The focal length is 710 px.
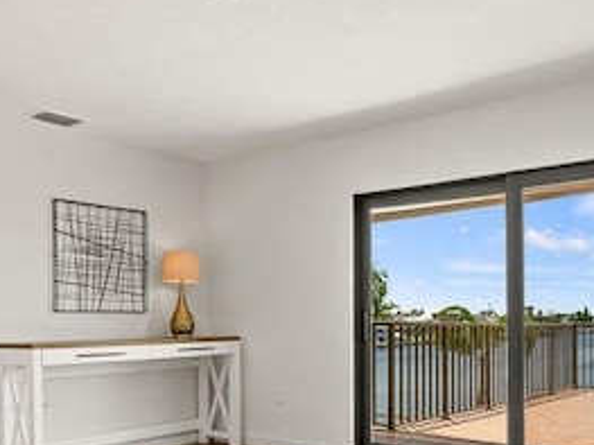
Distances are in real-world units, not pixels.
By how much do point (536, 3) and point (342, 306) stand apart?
2.66 meters

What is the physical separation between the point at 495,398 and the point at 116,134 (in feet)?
12.8

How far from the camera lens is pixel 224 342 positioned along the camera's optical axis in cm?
570

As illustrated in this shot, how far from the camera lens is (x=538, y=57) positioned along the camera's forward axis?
3.99 m

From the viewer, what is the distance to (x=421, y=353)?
19.6ft

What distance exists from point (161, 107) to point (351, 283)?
184 centimetres

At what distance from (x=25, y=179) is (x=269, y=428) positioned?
2663 mm

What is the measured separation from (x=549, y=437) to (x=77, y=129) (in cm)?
420

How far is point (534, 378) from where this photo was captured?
527cm

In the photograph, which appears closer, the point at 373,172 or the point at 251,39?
the point at 251,39

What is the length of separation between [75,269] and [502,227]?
313cm

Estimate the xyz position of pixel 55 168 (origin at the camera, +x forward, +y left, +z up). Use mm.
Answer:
(5276, 1773, 373)

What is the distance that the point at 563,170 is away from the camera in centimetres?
442

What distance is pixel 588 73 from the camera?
423cm

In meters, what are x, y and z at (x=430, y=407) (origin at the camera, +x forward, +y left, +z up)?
(6.05, -1.17, -1.63)

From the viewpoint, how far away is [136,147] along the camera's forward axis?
19.3ft

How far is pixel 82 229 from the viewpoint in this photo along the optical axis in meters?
5.39

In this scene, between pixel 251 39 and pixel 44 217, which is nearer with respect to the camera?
pixel 251 39

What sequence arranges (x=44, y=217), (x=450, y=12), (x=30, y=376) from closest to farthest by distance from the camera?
(x=450, y=12) < (x=30, y=376) < (x=44, y=217)

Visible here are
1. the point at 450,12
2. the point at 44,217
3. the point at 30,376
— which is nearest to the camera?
the point at 450,12

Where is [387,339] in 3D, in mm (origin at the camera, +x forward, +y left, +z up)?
(5798, -746, -987)

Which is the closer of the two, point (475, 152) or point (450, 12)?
point (450, 12)

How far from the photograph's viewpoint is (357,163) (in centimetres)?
539
